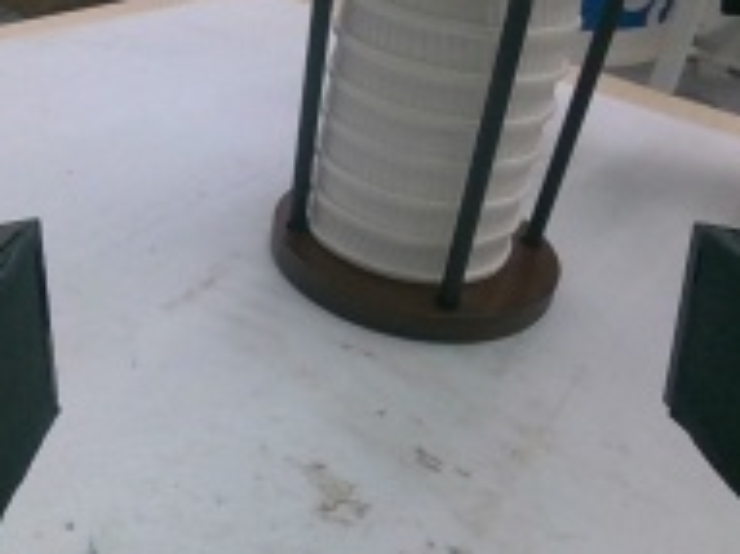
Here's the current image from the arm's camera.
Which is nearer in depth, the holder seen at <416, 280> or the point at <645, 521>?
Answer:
point at <645, 521>
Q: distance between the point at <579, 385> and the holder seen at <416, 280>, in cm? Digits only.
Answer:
6.1
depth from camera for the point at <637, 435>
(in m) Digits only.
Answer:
0.258
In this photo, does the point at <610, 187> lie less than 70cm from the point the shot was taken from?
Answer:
yes
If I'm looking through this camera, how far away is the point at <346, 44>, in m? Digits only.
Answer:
0.263
